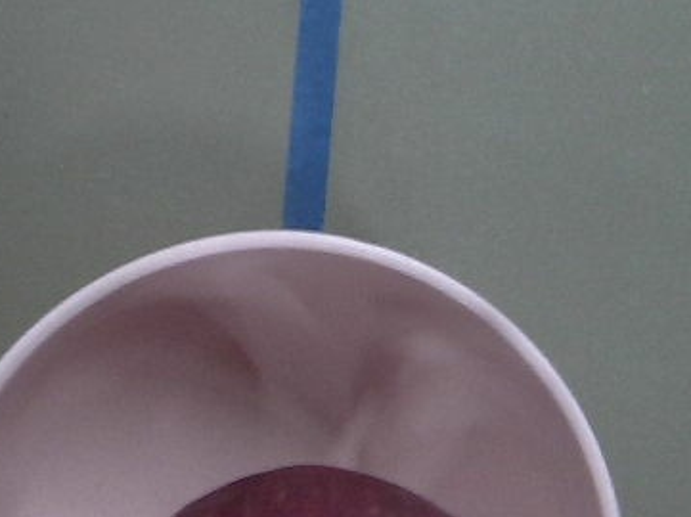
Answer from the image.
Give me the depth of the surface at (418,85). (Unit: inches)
8.4

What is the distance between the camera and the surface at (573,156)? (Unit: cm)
22.1

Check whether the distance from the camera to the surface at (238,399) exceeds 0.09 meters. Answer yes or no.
yes

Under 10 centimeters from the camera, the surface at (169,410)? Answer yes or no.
no

